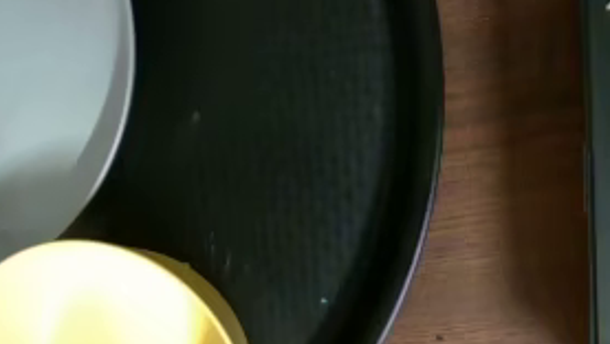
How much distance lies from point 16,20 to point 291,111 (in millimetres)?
117

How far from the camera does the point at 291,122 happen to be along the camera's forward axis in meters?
0.270

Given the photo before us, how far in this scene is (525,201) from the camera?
0.853 feet

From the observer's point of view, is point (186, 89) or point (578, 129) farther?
point (186, 89)

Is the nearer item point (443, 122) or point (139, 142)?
point (443, 122)

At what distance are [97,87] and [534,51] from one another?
16.0cm

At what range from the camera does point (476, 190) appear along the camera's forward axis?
262 mm

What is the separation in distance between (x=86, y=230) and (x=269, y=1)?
4.60 inches

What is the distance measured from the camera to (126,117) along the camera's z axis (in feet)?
0.883

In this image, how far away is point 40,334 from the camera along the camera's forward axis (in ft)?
0.917

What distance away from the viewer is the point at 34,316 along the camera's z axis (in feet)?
0.904

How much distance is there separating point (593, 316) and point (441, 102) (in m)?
0.084

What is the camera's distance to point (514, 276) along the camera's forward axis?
26.3 centimetres

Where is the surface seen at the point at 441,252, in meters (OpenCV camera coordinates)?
(0.050, 0.030, 0.267)

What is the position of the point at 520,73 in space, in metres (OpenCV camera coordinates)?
(0.073, -0.033, 0.257)

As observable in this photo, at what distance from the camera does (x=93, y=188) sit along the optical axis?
10.74 inches

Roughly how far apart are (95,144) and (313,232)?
92 mm

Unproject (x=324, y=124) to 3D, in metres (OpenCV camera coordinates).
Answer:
(0.007, -0.017, 0.267)

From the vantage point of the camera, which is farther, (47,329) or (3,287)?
(47,329)

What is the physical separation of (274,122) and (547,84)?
0.096 metres

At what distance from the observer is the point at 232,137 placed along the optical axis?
0.275 metres
